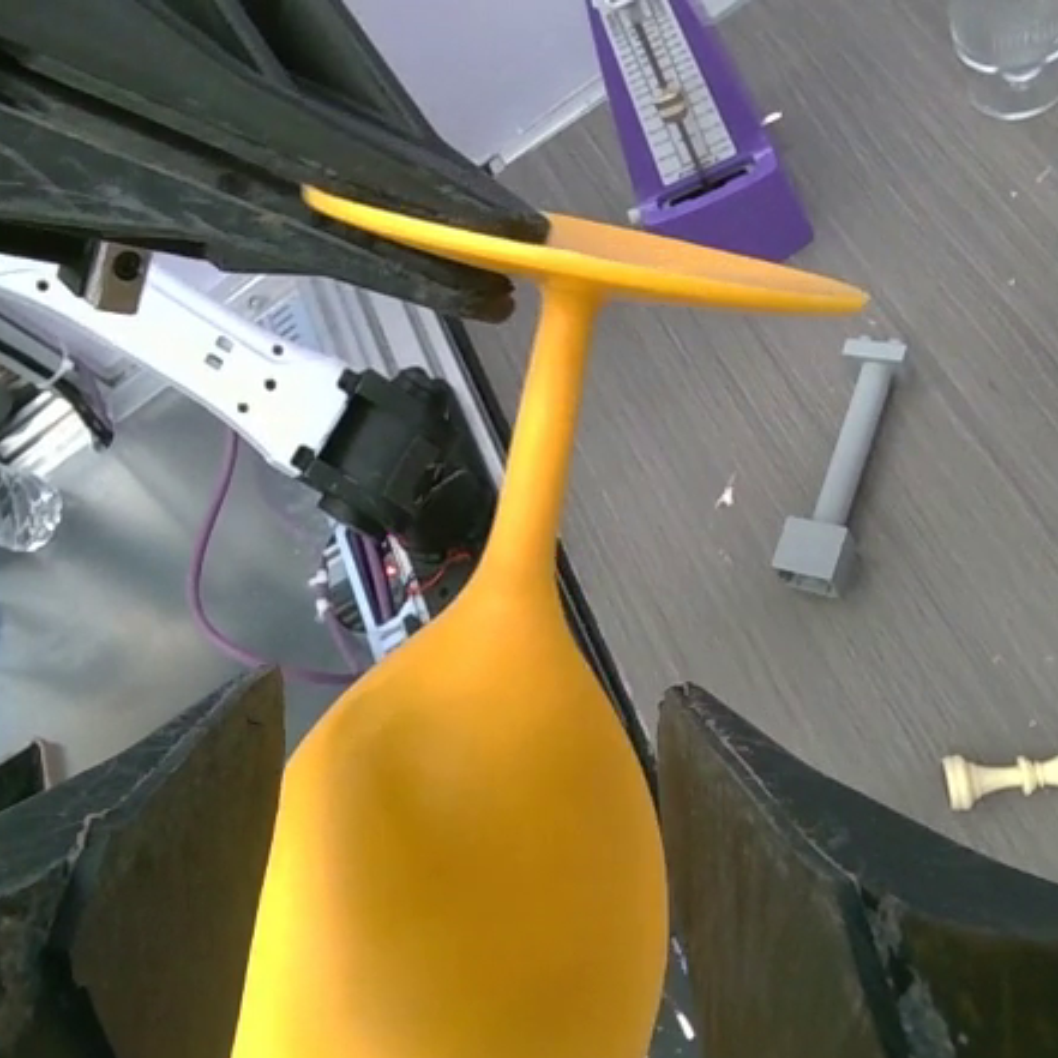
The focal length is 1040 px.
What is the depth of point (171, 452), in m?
0.814
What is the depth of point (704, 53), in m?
0.529
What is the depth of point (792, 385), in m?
0.598
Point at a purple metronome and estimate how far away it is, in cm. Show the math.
Location: (713, 193)
Endpoints: (625, 157), (749, 101)
Span in the image = √((749 - 625)² + (157 - 101)²) = 136 px
Real span ≈ 7.2 cm
Depth = focal length · real span / span in the image = 1040 · 7.2 / 136 = 55.1 cm
